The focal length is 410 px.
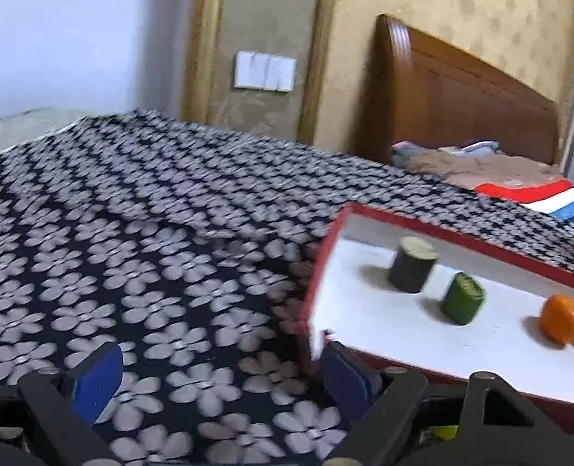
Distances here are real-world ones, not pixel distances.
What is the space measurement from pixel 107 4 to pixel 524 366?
1006mm

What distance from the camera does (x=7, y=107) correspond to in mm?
729

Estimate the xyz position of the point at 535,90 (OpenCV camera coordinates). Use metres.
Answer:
(1.505, -0.840, 2.010)

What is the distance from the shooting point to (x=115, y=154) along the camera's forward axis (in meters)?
0.498

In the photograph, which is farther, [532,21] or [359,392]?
[532,21]

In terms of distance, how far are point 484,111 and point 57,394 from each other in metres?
1.837

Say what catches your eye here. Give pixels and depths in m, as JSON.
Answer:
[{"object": "wooden headboard", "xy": [458, 100], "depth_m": 1.432}, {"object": "red-rimmed white tray", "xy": [474, 242], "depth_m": 0.357}]

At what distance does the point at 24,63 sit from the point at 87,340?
2.686ft

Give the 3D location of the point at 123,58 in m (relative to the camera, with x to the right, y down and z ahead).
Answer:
(-0.378, -0.428, 0.868)

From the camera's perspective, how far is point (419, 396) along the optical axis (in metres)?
0.085

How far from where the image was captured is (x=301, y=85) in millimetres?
1091

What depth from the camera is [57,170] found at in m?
0.416

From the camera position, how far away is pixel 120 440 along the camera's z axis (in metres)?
0.148

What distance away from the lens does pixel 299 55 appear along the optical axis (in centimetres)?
104.1

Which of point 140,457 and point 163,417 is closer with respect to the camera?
point 140,457

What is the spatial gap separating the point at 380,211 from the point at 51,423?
330 millimetres

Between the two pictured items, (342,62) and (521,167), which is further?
(521,167)

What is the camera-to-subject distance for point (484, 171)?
125.1cm
